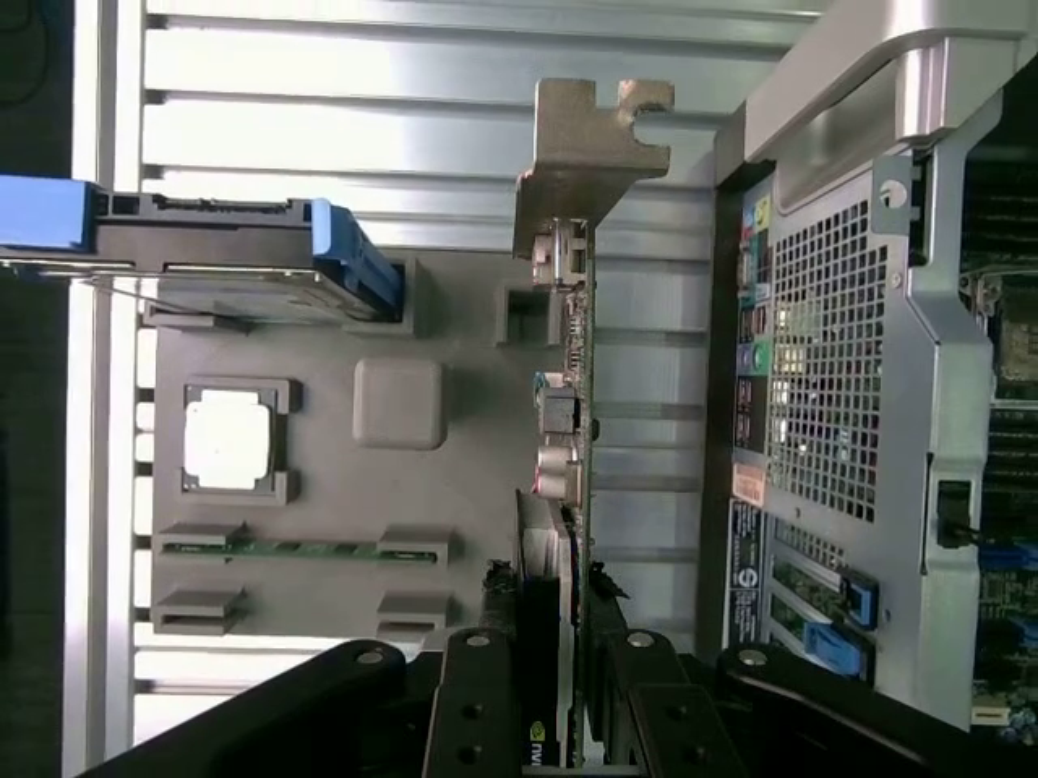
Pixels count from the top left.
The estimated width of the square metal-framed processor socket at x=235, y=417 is 4.9 cm.
